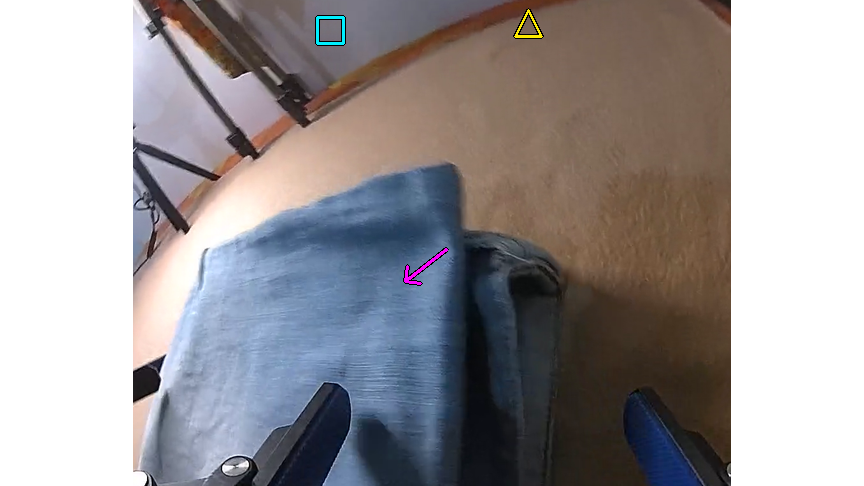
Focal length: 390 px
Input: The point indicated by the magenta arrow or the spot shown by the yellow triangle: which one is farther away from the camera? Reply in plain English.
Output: Looking at the point indicated by the magenta arrow and the spot shown by the yellow triangle, the one further back is the spot shown by the yellow triangle.
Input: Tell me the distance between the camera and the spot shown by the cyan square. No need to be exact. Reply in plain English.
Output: The distance between the lens and the spot shown by the cyan square is 457mm.
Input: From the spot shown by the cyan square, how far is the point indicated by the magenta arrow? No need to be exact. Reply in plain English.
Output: The 3D distance between the spot shown by the cyan square and the point indicated by the magenta arrow comes to 459mm.
